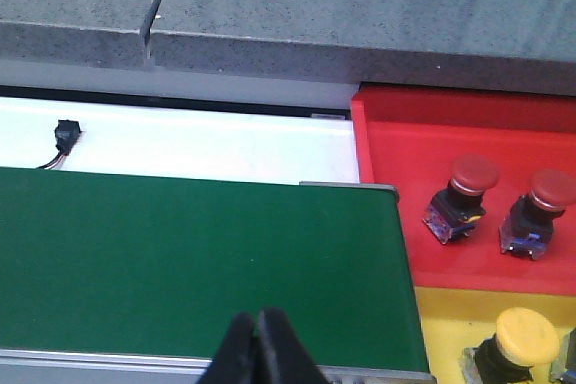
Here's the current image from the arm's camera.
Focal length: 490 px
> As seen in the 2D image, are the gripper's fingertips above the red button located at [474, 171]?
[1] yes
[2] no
2
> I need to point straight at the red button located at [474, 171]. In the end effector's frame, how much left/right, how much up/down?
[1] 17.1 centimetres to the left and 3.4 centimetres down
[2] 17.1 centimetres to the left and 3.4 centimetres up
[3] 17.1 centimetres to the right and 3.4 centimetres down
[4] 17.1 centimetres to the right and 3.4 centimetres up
3
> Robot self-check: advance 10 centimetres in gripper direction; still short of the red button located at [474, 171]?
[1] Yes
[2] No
1
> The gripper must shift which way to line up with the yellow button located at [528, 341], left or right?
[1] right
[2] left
1
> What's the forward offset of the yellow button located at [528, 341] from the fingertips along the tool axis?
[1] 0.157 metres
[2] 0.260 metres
1
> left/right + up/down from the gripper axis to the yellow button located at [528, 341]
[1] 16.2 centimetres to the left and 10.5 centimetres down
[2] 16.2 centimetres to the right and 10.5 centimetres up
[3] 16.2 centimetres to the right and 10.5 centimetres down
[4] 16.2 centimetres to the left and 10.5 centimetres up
3
